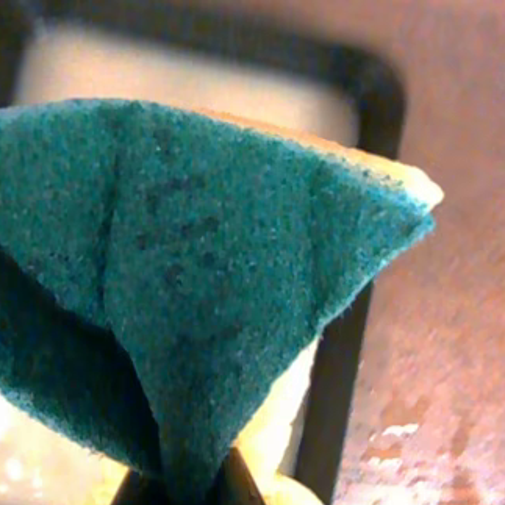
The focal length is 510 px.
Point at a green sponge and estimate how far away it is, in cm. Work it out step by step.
Position in the image: (158, 243)
Endpoints: (15, 404), (216, 121)
Size in the image = √((216 − 15)² + (404 − 121)²) = 347 px
Physical size ≈ 5.2 cm
Depth = focal length × physical size ÷ size in the image = 510 × 5.2 ÷ 347 = 7.6 cm
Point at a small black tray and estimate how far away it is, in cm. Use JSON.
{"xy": [211, 33], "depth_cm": 24.0}
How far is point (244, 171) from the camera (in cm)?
7.6
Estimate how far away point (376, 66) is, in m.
0.228
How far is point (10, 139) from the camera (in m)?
0.075
